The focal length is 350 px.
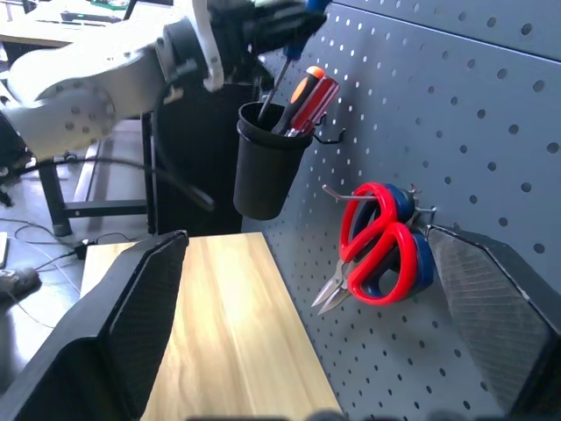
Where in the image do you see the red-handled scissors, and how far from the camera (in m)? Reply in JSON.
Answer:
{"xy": [376, 250], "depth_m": 0.236}

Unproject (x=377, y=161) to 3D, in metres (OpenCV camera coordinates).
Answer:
(0.088, -0.042, 0.300)

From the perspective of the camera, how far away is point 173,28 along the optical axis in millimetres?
252

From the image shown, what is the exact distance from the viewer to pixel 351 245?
0.257 metres

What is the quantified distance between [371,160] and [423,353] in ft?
0.534

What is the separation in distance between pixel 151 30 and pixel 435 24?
0.663 ft

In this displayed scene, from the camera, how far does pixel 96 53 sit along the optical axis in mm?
251

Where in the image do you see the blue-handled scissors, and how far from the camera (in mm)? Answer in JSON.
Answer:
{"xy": [422, 264], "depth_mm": 204}

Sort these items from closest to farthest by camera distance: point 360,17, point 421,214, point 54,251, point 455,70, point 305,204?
point 455,70
point 421,214
point 360,17
point 305,204
point 54,251

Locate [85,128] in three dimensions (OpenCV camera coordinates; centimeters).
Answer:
(-14.6, -6.3, 26.2)

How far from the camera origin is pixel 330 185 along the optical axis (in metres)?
0.384

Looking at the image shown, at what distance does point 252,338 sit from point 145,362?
15.84 inches

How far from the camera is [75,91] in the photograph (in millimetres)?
242

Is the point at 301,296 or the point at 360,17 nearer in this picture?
the point at 360,17

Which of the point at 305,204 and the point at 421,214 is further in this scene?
the point at 305,204

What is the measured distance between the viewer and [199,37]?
249 mm

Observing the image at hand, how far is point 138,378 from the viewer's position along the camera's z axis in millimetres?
70

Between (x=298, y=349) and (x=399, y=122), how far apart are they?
1.029 ft

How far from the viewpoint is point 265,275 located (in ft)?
1.813

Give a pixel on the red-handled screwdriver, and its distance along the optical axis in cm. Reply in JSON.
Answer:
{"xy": [313, 104], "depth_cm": 33.2}

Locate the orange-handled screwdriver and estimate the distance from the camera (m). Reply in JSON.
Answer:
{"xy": [295, 96], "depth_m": 0.337}
